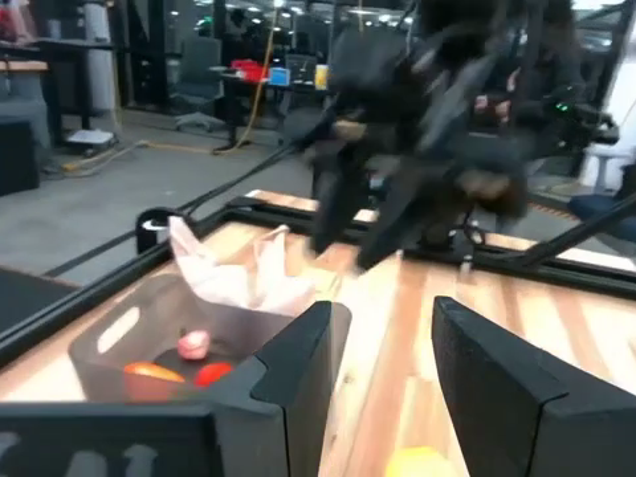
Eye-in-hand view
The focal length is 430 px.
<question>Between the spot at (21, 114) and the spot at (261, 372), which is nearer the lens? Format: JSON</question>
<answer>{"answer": "spot at (261, 372)"}</answer>
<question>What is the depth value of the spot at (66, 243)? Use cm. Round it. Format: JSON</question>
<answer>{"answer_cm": 241}</answer>
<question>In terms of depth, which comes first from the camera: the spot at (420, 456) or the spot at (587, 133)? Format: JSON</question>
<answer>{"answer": "spot at (420, 456)"}</answer>
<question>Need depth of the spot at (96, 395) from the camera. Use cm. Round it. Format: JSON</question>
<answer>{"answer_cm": 31}</answer>
